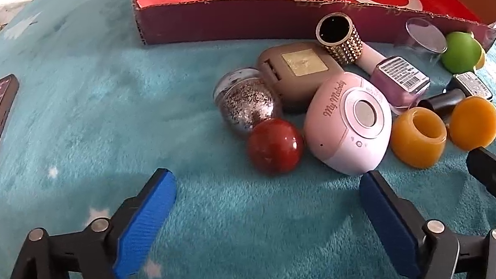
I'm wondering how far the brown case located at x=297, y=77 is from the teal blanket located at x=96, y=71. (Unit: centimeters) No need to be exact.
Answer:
16 centimeters
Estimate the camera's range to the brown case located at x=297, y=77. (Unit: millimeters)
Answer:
146 millimeters
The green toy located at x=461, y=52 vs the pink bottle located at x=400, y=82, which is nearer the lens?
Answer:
the pink bottle
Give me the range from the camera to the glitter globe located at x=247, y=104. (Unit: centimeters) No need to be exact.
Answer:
12 centimeters
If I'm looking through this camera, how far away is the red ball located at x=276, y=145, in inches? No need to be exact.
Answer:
4 inches
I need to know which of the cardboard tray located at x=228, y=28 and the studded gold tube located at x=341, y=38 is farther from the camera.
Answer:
the cardboard tray
